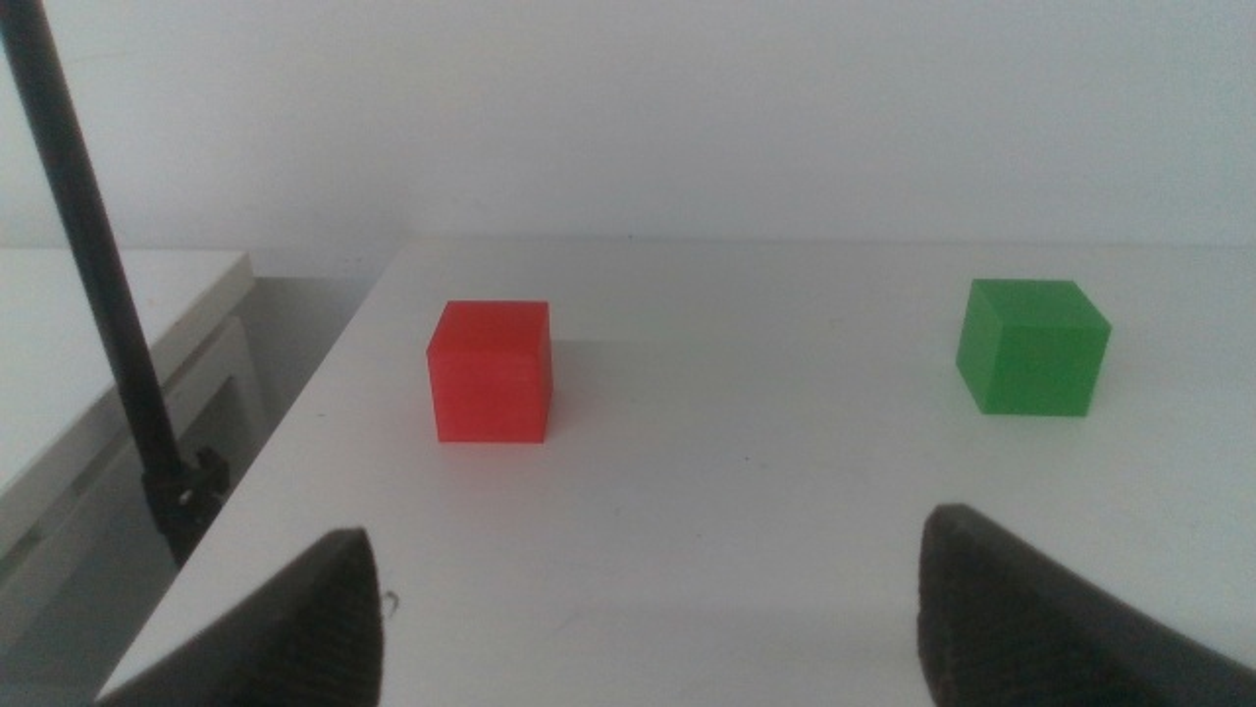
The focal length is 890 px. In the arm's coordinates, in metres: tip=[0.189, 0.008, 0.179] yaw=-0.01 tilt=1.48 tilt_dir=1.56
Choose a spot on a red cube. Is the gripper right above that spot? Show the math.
Red cube: at (491, 370)
Where the gripper would land: below the picture
Gap right in the picture ≈ -0.065 m
Gap up in the picture ≈ 0.263 m
Picture right, in the arm's axes = (cos(yaw), sin(yaw)) = (cos(-0.01), sin(-0.01)) = (1.000, -0.010)
Picture up, in the arm's axes = (-sin(yaw), cos(yaw)) = (0.010, 1.000)
Move = gap right × picture right + gap up × picture up = -0.065 × (1.000, -0.010) + 0.263 × (0.010, 1.000) = (-0.062, 0.264) m
Goal = tip + move = (0.189, 0.008) + (-0.062, 0.264) = (0.127, 0.272) m
Distance to move = √((-0.062)² + 0.264²) = 0.271 m
Lined up (within 0.02 m)? 0.271 ≥ 0.02, so no
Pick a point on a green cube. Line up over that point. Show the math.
Green cube: at (1033, 344)
Where the gripper would land: below the picture
Gap right in the picture ≈ 0.188 m
Gap up in the picture ≈ 0.280 m
Picture right, in the arm's axes = (cos(yaw), sin(yaw)) = (cos(-0.01), sin(-0.01)) = (1.000, -0.010)
Picture up, in the arm's axes = (-sin(yaw), cos(yaw)) = (0.010, 1.000)
Move = gap right × picture right + gap up × picture up = 0.188 × (1.000, -0.010) + 0.280 × (0.010, 1.000) = (0.191, 0.278) m
Goal = tip + move = (0.189, 0.008) + (0.191, 0.278) = (0.380, 0.286) m
Distance to move = √(0.191² + 0.278²) = 0.337 m
Lined up already (within 0.02 m)? 0.337 ≥ 0.02, so no
